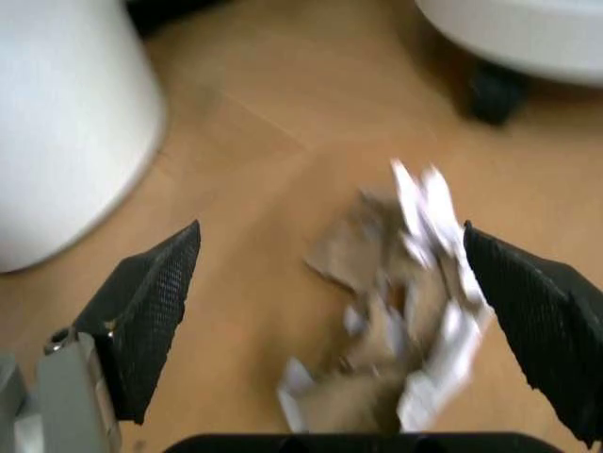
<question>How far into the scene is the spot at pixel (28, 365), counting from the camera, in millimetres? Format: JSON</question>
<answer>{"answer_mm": 358}</answer>
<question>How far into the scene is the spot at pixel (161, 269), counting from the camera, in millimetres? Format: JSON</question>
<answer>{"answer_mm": 88}</answer>
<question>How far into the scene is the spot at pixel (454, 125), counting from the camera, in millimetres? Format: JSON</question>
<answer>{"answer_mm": 372}</answer>
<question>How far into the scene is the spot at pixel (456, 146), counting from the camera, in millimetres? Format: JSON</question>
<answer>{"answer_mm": 354}</answer>
